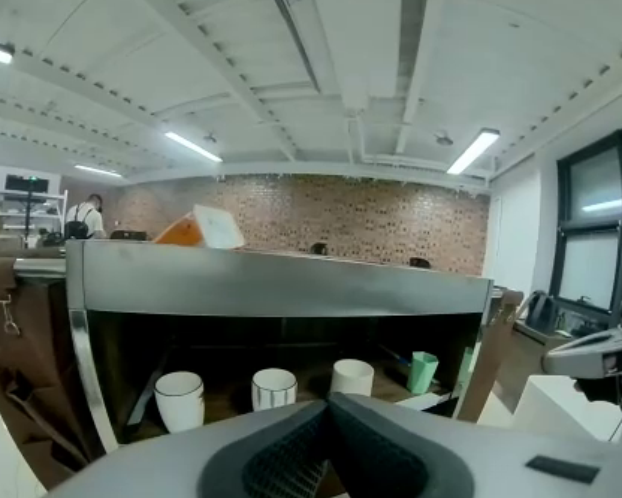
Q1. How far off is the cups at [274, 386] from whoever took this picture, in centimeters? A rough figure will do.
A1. 33 cm, roughly.

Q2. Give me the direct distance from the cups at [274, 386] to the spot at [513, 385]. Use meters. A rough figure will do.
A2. About 2.24 m, straight-line.

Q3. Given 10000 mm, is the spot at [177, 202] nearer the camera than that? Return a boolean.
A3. True

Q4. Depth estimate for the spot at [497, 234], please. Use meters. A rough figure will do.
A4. It's roughly 2.93 m from the lens.

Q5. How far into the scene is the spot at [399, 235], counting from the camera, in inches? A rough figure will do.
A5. It's roughly 140 in from the lens.

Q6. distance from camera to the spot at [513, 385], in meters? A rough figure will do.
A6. Depth: 1.29 m.

